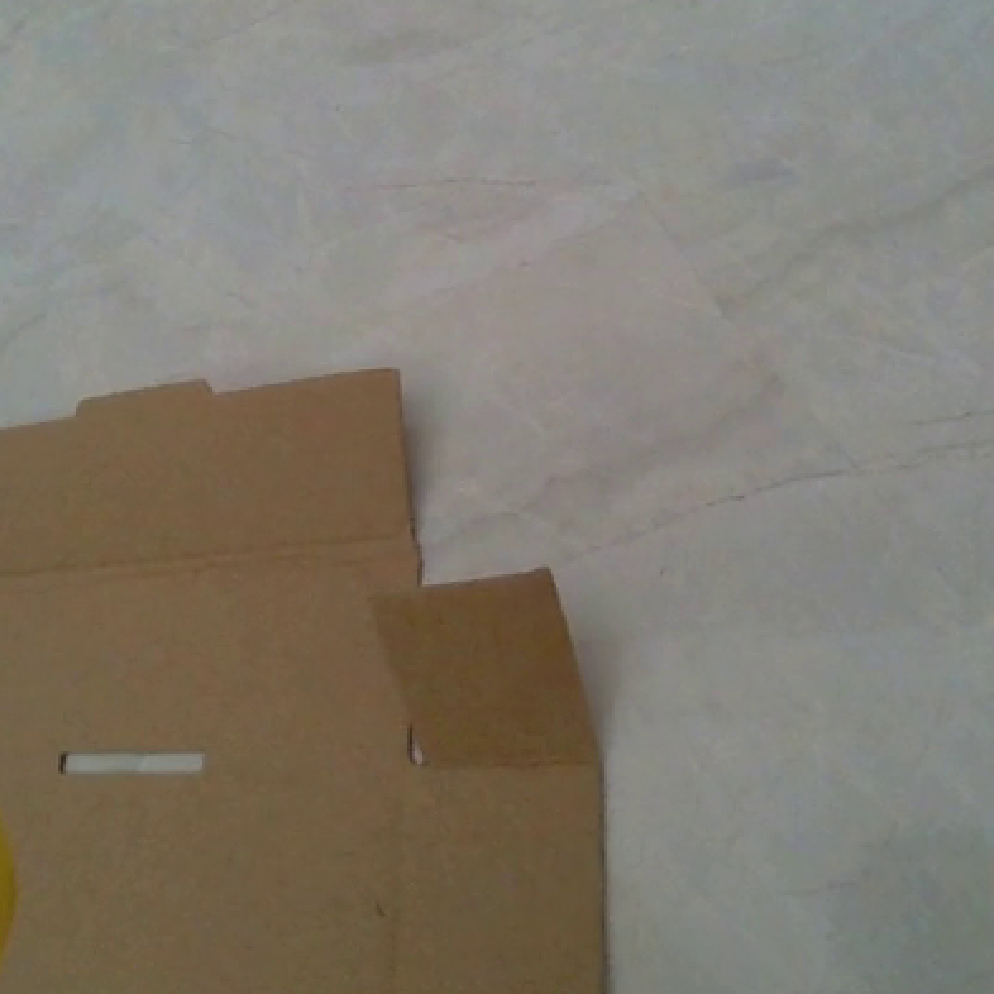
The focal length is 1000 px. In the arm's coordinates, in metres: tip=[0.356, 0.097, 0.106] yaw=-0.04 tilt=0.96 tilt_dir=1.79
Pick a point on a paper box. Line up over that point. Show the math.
Paper box: at (292, 782)
Going straight down, the gripper lands at: (684, 895)
Offset right in the picture ≈ -0.080 m
Offset up in the picture ≈ 0.023 m
Picture right, in the arm's axes = (cos(yaw), sin(yaw)) = (cos(-0.04), sin(-0.04)) = (0.999, -0.040)
Picture up, in the arm's axes = (-sin(yaw), cos(yaw)) = (0.040, 0.999)
Move = offset right × picture right + offset up × picture up = -0.080 × (0.999, -0.040) + 0.023 × (0.040, 0.999) = (-0.079, 0.026) m
New position = tip + move = (0.356, 0.097) + (-0.079, 0.026) = (0.277, 0.123) m
Length of the move = √((-0.079)² + 0.026²) = 0.083 m
Lined up to begin with (within 0.02 m)? 0.083 ≥ 0.02, so no
